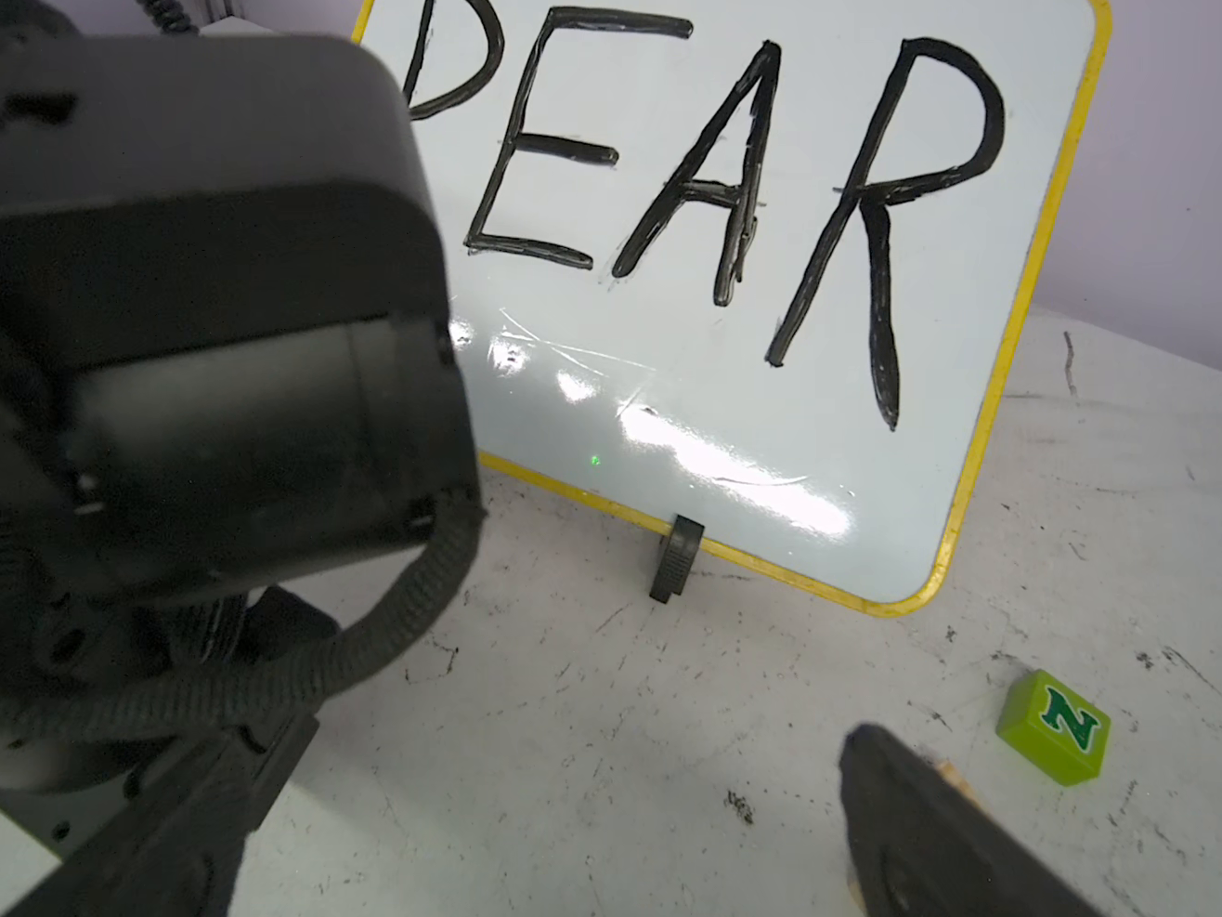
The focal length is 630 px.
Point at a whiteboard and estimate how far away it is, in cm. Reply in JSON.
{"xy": [706, 368], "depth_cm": 29.3}
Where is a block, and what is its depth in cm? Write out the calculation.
Pixel: (1052, 725)
Edges: (1032, 761), (1079, 696)
Apparent span = √((1079 − 1032)² + (761 − 696)²) = 80 px
True span ≈ 3.3 cm
Depth = focal length × true span ÷ apparent span = 630 × 3.3 ÷ 80 = 26.0 cm
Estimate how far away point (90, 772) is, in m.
0.134
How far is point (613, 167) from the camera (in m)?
0.309
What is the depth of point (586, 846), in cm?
23.3
